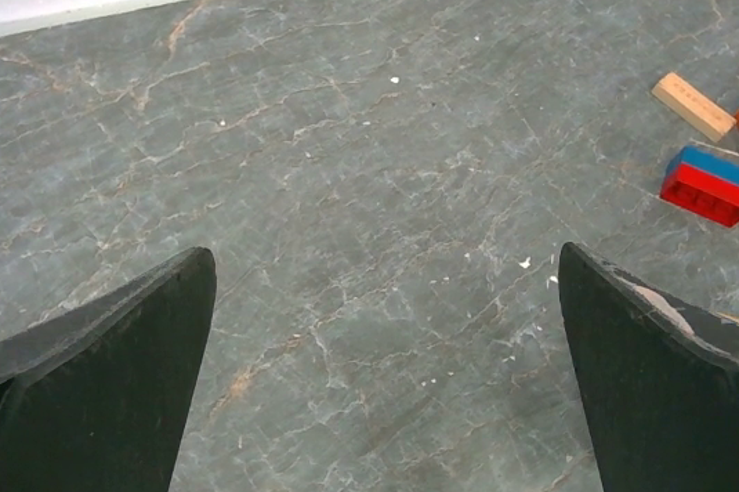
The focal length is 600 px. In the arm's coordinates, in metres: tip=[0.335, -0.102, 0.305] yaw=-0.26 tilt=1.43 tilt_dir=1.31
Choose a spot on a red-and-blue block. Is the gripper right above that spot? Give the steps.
Red-and-blue block: at (710, 187)
Going straight down, the gripper lands at: (360, 442)
Offset right in the image ≈ 0.277 m
Offset up in the image ≈ 0.189 m
Image right, in the arm's axes = (cos(yaw), sin(yaw)) = (cos(-0.26), sin(-0.26)) = (0.966, -0.257)
Image up, in the arm's axes = (-sin(yaw), cos(yaw)) = (0.257, 0.966)
Move = offset right × image right + offset up × image up = 0.277 × (0.966, -0.257) + 0.189 × (0.257, 0.966) = (0.316, 0.111) m
Target = tip + move = (0.335, -0.102) + (0.316, 0.111) = (0.651, 0.009) m
Length of the move = √(0.316² + 0.111²) = 0.335 m
Lined up (within 0.02 m)? 0.335 ≥ 0.02, so no
